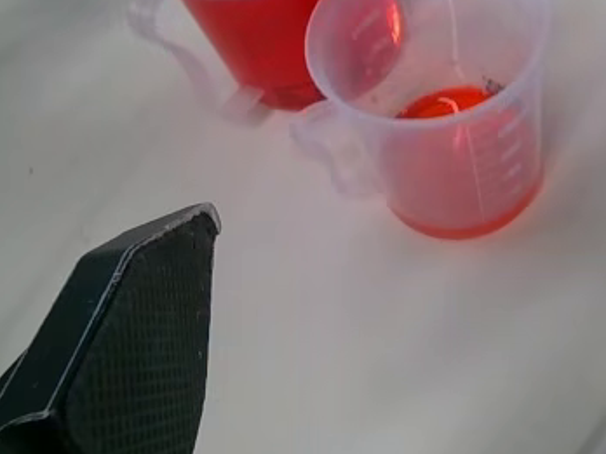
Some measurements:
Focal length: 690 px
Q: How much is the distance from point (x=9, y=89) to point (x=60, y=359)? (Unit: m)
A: 0.341 meters.
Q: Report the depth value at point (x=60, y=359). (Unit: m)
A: 0.067 meters.
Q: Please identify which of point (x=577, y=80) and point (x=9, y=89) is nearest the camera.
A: Point (x=577, y=80).
